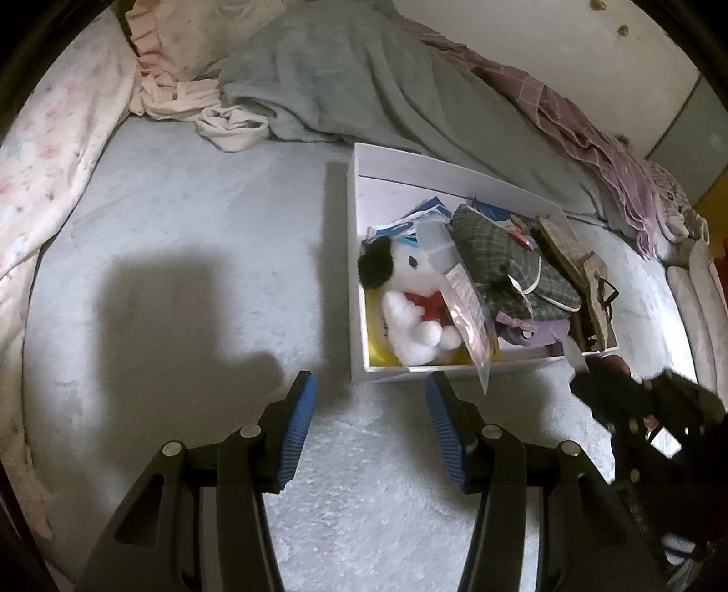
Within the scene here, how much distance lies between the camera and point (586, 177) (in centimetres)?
29.4

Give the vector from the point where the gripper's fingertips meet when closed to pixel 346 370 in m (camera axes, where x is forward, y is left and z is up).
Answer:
(0.037, 0.014, -0.005)

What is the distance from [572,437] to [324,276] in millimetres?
257

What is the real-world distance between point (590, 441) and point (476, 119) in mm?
366

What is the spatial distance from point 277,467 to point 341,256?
0.16 m

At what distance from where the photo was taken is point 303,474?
132mm

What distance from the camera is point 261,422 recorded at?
0.272ft

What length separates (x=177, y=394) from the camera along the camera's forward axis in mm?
131

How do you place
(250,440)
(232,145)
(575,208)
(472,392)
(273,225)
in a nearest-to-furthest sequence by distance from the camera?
1. (250,440)
2. (472,392)
3. (273,225)
4. (232,145)
5. (575,208)

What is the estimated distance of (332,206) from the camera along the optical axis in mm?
227

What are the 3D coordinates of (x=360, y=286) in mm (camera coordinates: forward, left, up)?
(152, 5, 10)

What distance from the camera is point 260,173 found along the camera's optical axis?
227mm

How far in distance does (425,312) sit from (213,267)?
0.15 m

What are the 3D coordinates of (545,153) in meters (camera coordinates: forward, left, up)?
(0.274, -0.232, 0.200)

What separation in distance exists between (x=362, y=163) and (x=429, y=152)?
0.09 metres

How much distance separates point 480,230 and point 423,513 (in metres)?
0.19

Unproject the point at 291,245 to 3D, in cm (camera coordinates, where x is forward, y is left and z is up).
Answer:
(19.8, 5.8, 4.4)

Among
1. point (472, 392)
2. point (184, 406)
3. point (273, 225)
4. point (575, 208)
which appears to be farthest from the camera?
point (575, 208)

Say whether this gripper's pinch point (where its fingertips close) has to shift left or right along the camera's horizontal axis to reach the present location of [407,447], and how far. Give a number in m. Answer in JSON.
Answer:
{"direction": "right", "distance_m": 0.023}

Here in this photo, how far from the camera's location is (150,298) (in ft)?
0.49

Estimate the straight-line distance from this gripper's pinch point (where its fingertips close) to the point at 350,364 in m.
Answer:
0.04

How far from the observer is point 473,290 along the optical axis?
0.15 m

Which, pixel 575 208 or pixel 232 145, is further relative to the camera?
pixel 575 208

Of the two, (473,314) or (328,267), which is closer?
(473,314)

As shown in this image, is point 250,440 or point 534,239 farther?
point 534,239

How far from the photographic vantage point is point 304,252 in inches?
7.82

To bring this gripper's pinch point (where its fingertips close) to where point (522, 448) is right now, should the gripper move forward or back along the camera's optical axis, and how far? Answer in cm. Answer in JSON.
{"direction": "back", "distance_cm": 6.5}
